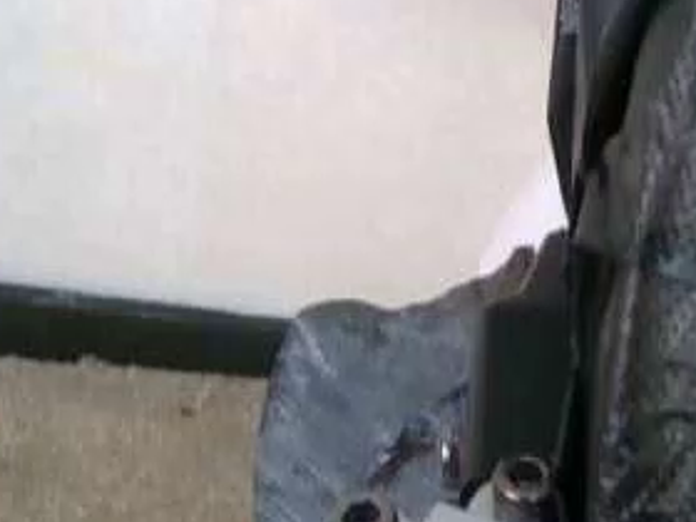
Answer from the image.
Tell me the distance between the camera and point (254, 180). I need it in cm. About 59.1 cm
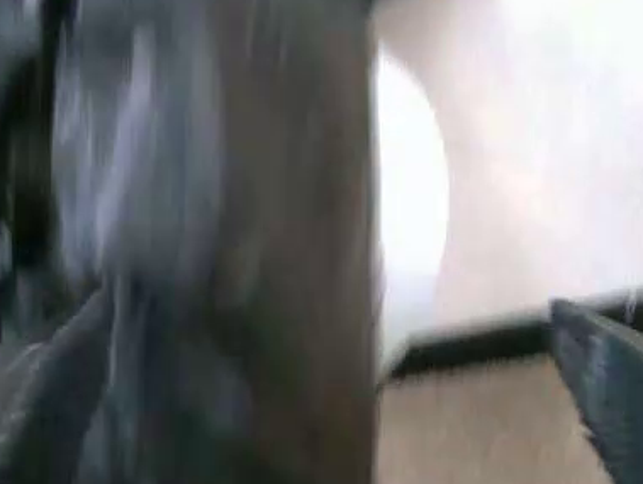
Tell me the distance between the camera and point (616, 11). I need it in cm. About 52.8 cm
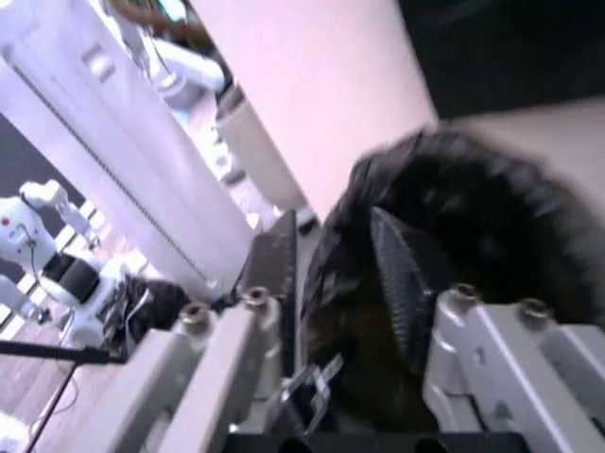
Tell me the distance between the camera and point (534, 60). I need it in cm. About 34.8 cm
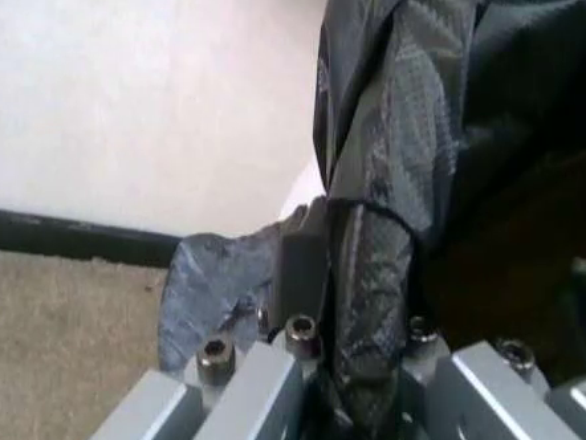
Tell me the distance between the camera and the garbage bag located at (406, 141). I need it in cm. About 9.4 cm
